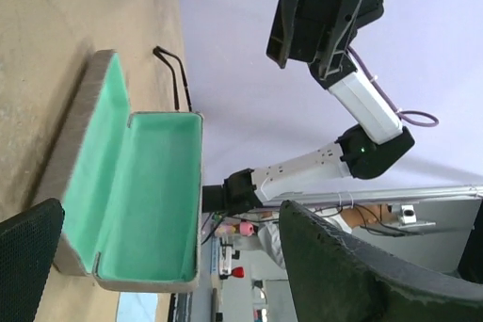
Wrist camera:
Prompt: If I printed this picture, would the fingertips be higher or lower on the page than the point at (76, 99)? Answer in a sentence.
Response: The fingertips are lower in the picture.

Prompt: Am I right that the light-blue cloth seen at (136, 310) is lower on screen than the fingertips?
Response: Yes.

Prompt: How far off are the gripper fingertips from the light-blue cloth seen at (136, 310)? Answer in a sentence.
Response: Distance from the claw tips to the light-blue cloth seen at (136, 310) is estimated at 10.3 inches.

